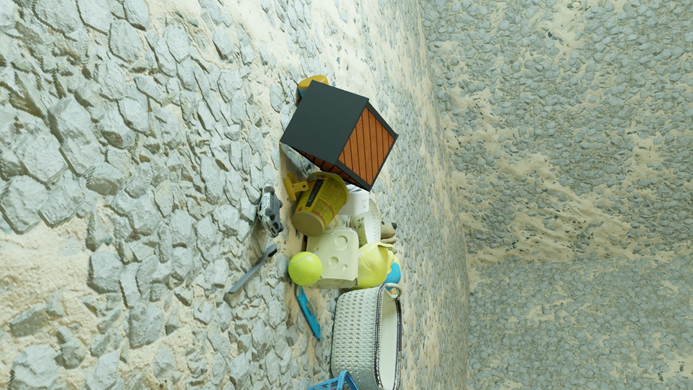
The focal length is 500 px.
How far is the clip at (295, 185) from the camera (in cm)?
98.7
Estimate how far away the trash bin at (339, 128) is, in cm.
102.0
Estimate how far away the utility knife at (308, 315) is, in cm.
101.8
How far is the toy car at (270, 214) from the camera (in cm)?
87.6
